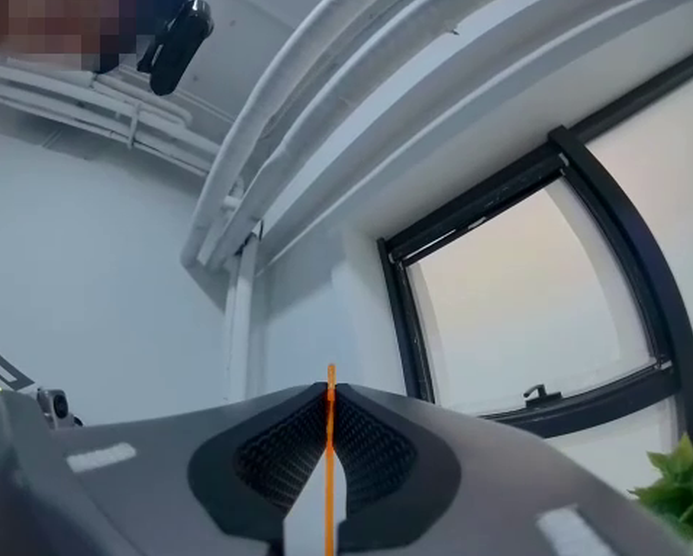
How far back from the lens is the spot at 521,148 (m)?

0.63m.

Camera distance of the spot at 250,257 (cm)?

122cm.

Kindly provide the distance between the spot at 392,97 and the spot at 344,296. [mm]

773mm.

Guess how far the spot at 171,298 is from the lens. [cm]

123cm.

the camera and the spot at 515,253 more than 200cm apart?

No.

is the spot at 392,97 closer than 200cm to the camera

Yes.

